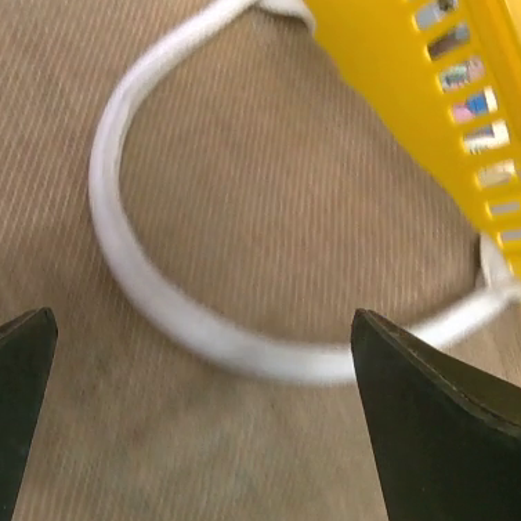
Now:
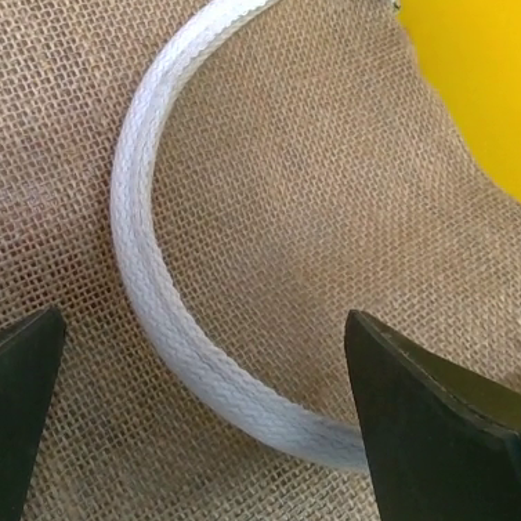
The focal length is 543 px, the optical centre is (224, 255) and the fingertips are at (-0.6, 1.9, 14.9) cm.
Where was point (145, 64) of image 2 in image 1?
[109, 88]
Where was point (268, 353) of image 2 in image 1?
[223, 296]
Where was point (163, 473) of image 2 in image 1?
[140, 394]
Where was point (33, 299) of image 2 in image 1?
[36, 266]
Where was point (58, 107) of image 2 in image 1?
[42, 121]
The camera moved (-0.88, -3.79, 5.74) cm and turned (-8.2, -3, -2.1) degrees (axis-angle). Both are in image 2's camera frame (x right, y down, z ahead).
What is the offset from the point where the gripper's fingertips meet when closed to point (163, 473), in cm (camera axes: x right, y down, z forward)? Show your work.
Match in image 1: (140, 394)
Lens distortion: small
With the camera's turn undone = (140, 394) rotated by (8.2, 3, 2.1) degrees = (167, 310)
Shift in y = 310 − 473 = -163 px
Pixels from centre = 310 − 255 = 55 px
Depth = (focal length × move down − pixels from centre × move ahead) ÷ shift = (543 × (-3.79) − 55 × 5.74) ÷ (-163) = (-2057.97 − 315.7) ÷ (-163) = -2373.67 ÷ (-163) = 14.6 cm
Right of the camera = (x − centre x) × depth ÷ focal length = (163 − 224) × 14.6 ÷ 543 = -1.6 cm
Down from the camera = (y − centre y) × depth ÷ focal length = (473 − 255) × 14.6 ÷ 543 = 5.9 cm
From the fingertips = (right, down, depth) − fingertips = (-1.6, 5.9, 14.6) − (-0.6, 1.9, 14.9) = (-1.0, 4.0, -0.3) cm
Between the fingers? no
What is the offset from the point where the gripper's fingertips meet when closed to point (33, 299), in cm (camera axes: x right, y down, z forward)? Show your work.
Match in image 1: (36, 266)
Lens distortion: small
With the camera's turn undone = (36, 266) rotated by (8.2, 3, 2.1) degrees = (67, 182)
Shift in y = 182 − 299 = -117 px
Pixels from centre = 182 − 255 = -73 px
Depth = (focal length × move down − pixels from centre × move ahead) ÷ shift = (543 × (-3.79) − (-73) × 5.74) ÷ (-117) = (-2057.97 − (-419.02)) ÷ (-117) = -1638.95 ÷ (-117) = 14.0 cm
Right of the camera = (x − centre x) × depth ÷ focal length = (33 − 224) × 14.0 ÷ 543 = -4.9 cm
Down from the camera = (y − centre y) × depth ÷ focal length = (299 − 255) × 14.0 ÷ 543 = 1.1 cm
From the fingertips = (right, down, depth) − fingertips = (-4.9, 1.1, 14.0) − (-0.6, 1.9, 14.9) = (-4.3, -0.8, -0.9) cm
Between the fingers? maybe
